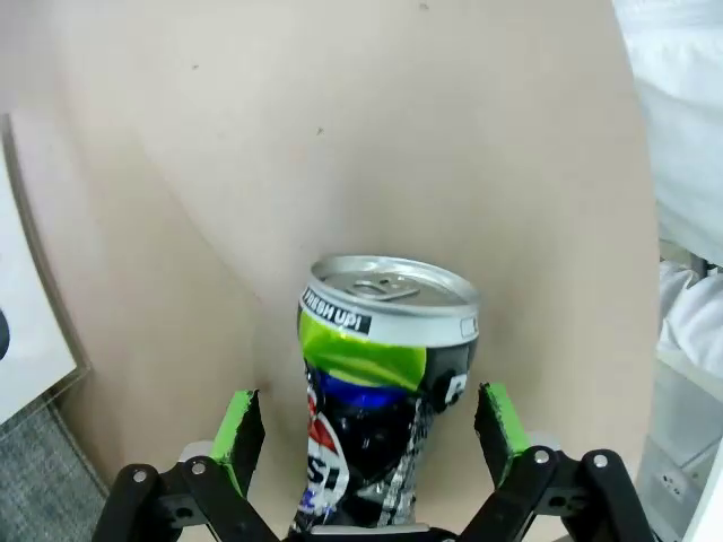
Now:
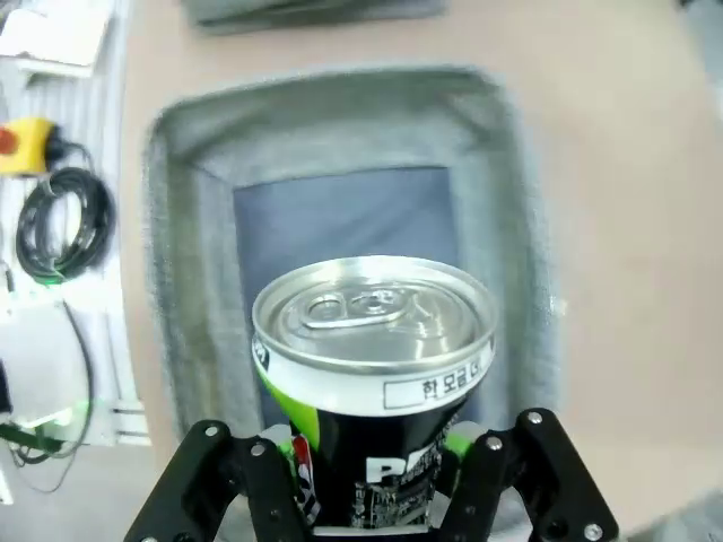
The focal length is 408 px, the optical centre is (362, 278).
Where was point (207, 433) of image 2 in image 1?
on the gripper
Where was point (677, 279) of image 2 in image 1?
[387, 161]
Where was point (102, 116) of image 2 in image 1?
out of view
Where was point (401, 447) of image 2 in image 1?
on the gripper
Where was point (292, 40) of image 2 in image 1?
out of view
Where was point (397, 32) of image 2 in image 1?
out of view
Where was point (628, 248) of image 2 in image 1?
[209, 127]
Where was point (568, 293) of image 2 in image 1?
[92, 259]
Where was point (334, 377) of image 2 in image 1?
moved
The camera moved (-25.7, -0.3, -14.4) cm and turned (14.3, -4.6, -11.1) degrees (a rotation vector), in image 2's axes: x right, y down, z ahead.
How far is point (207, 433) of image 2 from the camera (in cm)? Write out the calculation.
Match in image 1: it moves with the camera, so can't triangulate
Depth by eye ≈ 10.5 cm
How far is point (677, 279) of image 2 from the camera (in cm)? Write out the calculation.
Match in image 1: (387, 161)
Lens distortion: too large to triangulate
Depth by eye ≈ 28.8 cm
